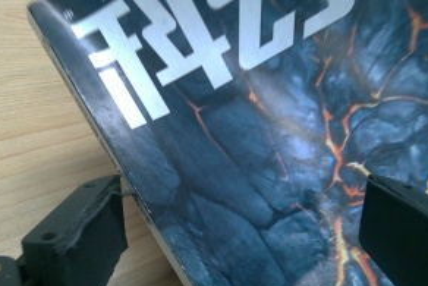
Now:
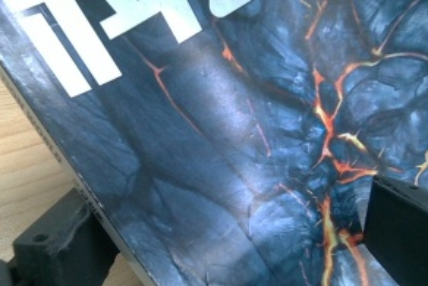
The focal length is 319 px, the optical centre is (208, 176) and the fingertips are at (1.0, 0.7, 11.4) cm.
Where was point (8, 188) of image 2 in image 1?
[68, 173]
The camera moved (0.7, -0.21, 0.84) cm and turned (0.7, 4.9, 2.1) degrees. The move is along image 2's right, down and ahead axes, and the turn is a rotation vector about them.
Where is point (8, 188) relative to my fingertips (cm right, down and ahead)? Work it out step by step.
In image 1: (68, 173)
Lens distortion: small
With the camera's turn undone = (68, 173) rotated by (-0.7, -4.9, -2.1) degrees = (34, 183)
Disparity in x = 34 − 8 = 26 px
Pixels from centre = 34 − 208 = -174 px
Depth = (focal length × move right − pixels from centre × move ahead) / disparity = (319 × 0.7 − (-174) × 0.84) / 26 = (223.3 − (-146.16)) / 26 = 369.46 / 26 = 14.2 cm
Right of the camera = (x − centre x) × depth / focal length = (8 − 208) × 14.2 / 319 = -8.9 cm
Down from the camera = (y − centre y) × depth / focal length = (188 − 176) × 14.2 / 319 = 0.5 cm
From the fingertips = (right, down, depth) − fingertips = (-8.9, 0.5, 14.2) − (1.0, 0.7, 11.4) = (-9.9, -0.2, 2.8) cm
If I closed now, would that point be between the fingertips? no
